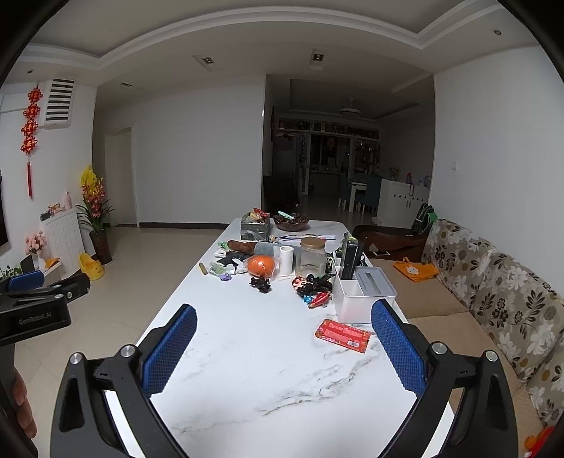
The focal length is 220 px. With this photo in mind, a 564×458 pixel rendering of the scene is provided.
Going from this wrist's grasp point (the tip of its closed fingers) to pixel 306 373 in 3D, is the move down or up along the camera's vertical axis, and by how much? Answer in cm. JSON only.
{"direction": "down", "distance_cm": 26.5}

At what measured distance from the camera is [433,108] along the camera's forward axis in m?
2.728

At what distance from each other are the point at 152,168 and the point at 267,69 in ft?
8.334

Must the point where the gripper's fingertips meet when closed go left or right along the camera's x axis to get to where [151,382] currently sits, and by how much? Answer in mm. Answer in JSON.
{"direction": "left", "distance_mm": 56}

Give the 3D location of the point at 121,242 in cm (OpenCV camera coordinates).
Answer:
(-271.8, -4.2, 288.6)

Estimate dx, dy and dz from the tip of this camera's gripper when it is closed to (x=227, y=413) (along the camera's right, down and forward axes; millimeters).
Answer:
(-114, 305, 200)

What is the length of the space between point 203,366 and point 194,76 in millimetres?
3725

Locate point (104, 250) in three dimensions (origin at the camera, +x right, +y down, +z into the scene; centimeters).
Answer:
(-237.3, 7.9, 214.0)

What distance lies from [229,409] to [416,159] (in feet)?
16.329

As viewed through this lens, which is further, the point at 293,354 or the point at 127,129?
the point at 127,129

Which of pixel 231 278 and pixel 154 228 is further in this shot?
pixel 154 228

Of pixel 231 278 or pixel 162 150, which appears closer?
pixel 231 278

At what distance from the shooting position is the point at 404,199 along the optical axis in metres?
3.324

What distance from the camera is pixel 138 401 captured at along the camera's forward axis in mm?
46

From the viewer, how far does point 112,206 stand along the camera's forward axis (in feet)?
10.989

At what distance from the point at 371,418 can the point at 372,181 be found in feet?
16.845

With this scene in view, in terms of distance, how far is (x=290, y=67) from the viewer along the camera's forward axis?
239.3cm

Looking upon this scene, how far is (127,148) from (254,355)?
433.1 cm

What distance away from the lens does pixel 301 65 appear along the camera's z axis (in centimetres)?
227.0

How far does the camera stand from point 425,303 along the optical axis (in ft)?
4.057

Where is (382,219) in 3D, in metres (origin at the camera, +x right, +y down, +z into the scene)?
(1.761, -0.448, 3.586)

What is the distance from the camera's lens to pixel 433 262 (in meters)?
1.614

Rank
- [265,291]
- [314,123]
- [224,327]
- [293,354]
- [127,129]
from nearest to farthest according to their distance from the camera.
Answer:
1. [293,354]
2. [224,327]
3. [265,291]
4. [127,129]
5. [314,123]

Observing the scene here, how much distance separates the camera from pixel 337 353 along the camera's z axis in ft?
1.636

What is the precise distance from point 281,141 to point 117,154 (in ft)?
12.676

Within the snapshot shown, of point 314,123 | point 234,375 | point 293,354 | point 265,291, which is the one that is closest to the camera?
point 234,375

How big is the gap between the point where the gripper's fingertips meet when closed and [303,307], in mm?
577
